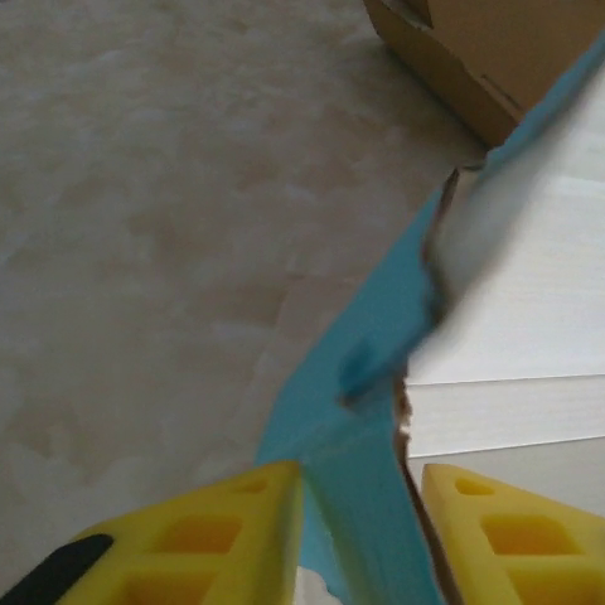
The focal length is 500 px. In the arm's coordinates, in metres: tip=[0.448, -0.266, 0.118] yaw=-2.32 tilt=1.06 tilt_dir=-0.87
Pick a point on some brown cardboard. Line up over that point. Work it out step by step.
Brown cardboard: pixel (490, 56)
Spot straight below the gripper: (301, 555)
Offset right in the picture ≈ 0.112 m
Offset up in the picture ≈ 0.331 m
Picture right, in the arm's axes = (cos(yaw), sin(yaw)) = (cos(-2.32), sin(-2.32)) = (-0.681, -0.732)
Picture up, in the arm's axes = (-sin(yaw), cos(yaw)) = (0.732, -0.681)
Move = offset right × picture right + offset up × picture up = 0.112 × (-0.681, -0.732) + 0.331 × (0.732, -0.681) = (0.166, -0.307) m
Target = tip + move = (0.448, -0.266) + (0.166, -0.307) = (0.614, -0.573) m
Distance to move = √(0.166² + (-0.307)²) = 0.349 m
Lined up before moving (within 0.02 m)? 0.349 ≥ 0.02, so no
